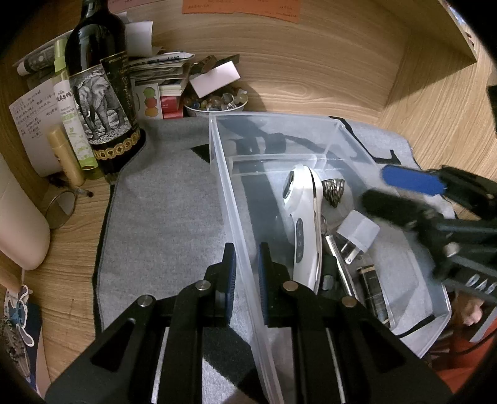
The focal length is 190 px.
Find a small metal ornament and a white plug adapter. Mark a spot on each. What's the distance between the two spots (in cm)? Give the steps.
Small metal ornament: pixel (334, 190), depth: about 21.0 cm
White plug adapter: pixel (356, 231), depth: about 15.5 cm
Offset in the image plane: about 4.0 cm
Depth offset = 21.0 - 15.5 = 5.5 cm
Distance = sqrt(offset in the image plane^2 + depth offset^2) = sqrt(4.0^2 + 5.5^2) = 6.8 cm
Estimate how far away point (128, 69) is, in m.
0.134
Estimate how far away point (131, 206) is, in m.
0.183
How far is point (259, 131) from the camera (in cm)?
19.5
